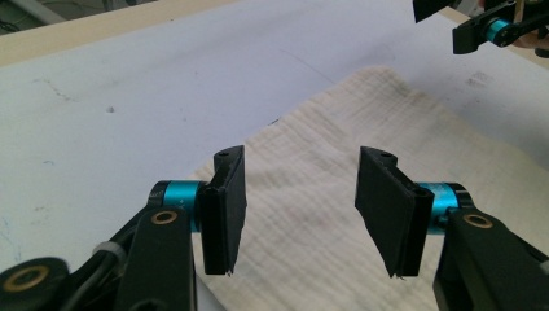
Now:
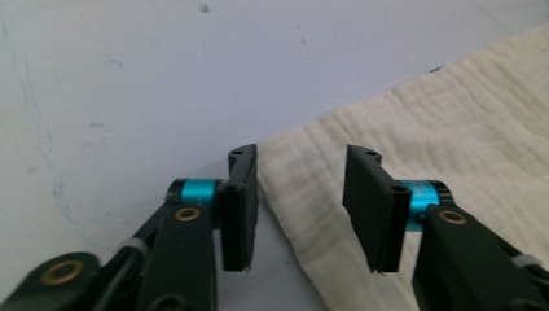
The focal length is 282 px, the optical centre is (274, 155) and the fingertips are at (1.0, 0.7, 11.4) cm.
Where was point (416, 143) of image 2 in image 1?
[259, 173]
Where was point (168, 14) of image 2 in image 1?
[85, 120]
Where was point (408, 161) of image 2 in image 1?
[256, 186]
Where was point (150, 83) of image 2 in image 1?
[77, 172]
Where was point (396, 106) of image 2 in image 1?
[248, 151]
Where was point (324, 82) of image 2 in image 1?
[199, 145]
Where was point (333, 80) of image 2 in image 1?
[205, 143]
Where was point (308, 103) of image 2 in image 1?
[189, 161]
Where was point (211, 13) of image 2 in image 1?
[117, 112]
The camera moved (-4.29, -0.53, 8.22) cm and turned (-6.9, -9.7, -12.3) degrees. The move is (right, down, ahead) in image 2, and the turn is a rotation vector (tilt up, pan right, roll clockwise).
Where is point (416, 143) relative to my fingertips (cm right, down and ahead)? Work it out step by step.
In image 1: (259, 173)
Lens distortion: small
Without the rotation = (259, 173) rotated by (6.9, 9.7, 12.3) degrees = (307, 141)
Parallax in x = 307 − 416 = -109 px
Pixels from centre = 307 − 274 = 33 px
Depth = (focal length × move right − pixels from centre × move ahead) ÷ parallax = (282 × (-4.29) − 33 × 8.22) ÷ (-109) = (-1209.78 − 271.26) ÷ (-109) = -1481.04 ÷ (-109) = 13.6 cm
Right of the camera = (x − centre x) × depth ÷ focal length = (416 − 274) × 13.6 ÷ 282 = 6.8 cm
Down from the camera = (y − centre y) × depth ÷ focal length = (143 − 155) × 13.6 ÷ 282 = -0.6 cm
From the fingertips = (right, down, depth) − fingertips = (6.8, -0.6, 13.6) − (1.0, 0.7, 11.4) = (5.8, -1.3, 2.2) cm
Between the fingers? no
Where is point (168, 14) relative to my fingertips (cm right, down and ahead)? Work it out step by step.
In image 1: (85, 120)
Lens distortion: small
Without the rotation = (85, 120) rotated by (6.9, 9.7, 12.3) degrees = (157, 57)
Parallax in y = 57 − 14 = 43 px
Pixels from centre = 57 − 155 = -98 px
Depth = (focal length × move down − pixels from centre × move ahead) ÷ parallax = (282 × (-0.53) − (-98) × 8.22) ÷ 43 = (-149.46 − (-805.56)) ÷ 43 = 656.1 ÷ 43 = 15.3 cm
Right of the camera = (x − centre x) × depth ÷ focal length = (168 − 274) × 15.3 ÷ 282 = -5.8 cm
Down from the camera = (y − centre y) × depth ÷ focal length = (14 − 155) × 15.3 ÷ 282 = -7.7 cm
From the fingertips = (right, down, depth) − fingertips = (-5.8, -7.7, 15.3) − (1.0, 0.7, 11.4) = (-6.8, -8.4, 3.9) cm
Between the fingers? no
